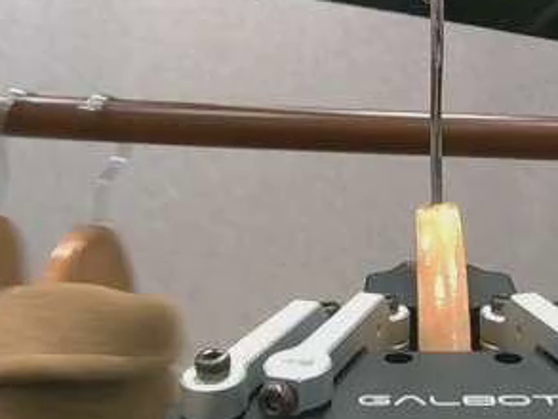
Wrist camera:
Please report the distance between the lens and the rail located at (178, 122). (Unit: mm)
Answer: 402mm
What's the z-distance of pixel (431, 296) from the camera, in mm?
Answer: 171mm
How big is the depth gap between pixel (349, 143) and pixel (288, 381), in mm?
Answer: 260mm
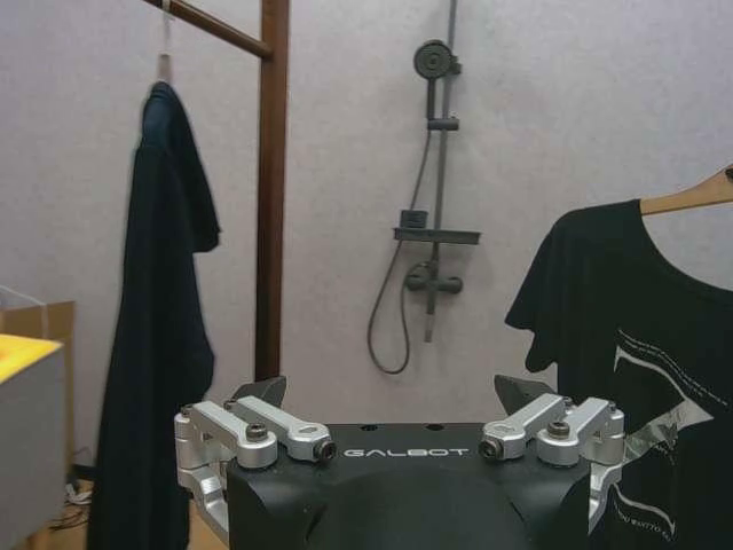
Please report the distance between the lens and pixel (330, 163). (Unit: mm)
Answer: 1391mm
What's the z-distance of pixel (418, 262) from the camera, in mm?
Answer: 1337mm
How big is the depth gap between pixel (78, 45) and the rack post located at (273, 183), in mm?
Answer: 847mm
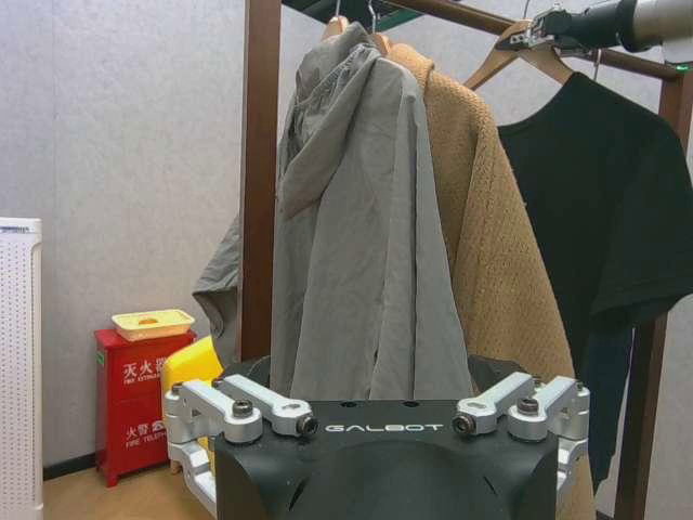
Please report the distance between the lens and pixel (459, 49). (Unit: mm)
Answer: 1580mm
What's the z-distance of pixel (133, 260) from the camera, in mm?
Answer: 1524mm
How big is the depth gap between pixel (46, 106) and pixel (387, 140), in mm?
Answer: 920mm
